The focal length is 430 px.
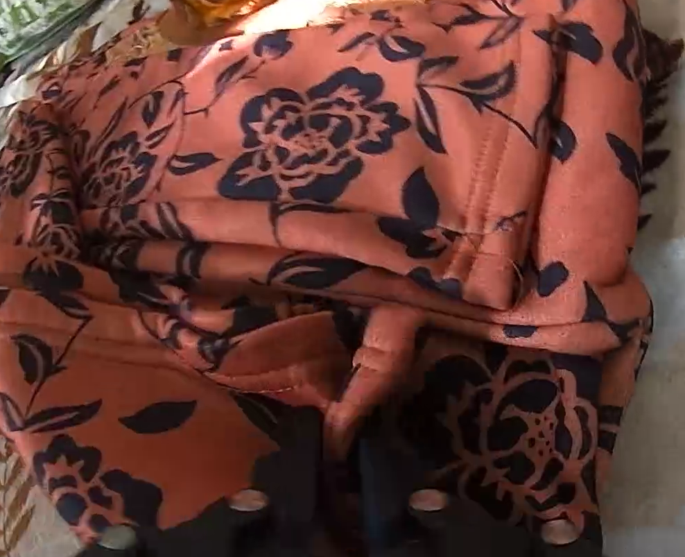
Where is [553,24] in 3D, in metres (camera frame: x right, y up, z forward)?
(0.084, 0.102, 0.132)

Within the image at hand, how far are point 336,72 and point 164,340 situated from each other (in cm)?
13.2

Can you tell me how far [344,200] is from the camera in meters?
0.144

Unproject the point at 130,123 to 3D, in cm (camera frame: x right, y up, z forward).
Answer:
(-12.6, 9.5, 22.1)

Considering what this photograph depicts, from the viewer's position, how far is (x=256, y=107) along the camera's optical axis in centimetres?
17.9

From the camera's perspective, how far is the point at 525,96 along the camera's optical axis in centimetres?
13.0

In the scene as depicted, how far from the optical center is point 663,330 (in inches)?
4.12

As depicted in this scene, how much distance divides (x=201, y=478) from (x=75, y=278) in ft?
0.369

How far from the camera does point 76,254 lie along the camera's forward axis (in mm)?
182

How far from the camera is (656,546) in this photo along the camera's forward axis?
0.260 ft

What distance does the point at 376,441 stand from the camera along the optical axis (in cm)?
10.0

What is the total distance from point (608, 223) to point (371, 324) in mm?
77

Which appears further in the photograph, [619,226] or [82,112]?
[82,112]

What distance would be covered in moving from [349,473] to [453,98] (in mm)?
130

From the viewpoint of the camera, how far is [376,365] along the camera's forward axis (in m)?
0.117

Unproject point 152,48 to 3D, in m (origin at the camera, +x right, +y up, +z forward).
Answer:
(-0.145, 0.180, 0.271)

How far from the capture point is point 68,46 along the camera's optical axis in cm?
35.7

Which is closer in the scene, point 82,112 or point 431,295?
point 431,295

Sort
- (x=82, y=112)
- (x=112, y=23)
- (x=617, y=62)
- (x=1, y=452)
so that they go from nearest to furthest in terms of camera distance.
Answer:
1. (x=617, y=62)
2. (x=1, y=452)
3. (x=82, y=112)
4. (x=112, y=23)

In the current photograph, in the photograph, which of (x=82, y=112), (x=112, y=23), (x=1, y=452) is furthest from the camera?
(x=112, y=23)

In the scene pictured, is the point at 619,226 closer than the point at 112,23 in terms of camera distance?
Yes

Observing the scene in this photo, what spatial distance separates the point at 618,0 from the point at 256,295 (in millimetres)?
190

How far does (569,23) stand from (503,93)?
49mm
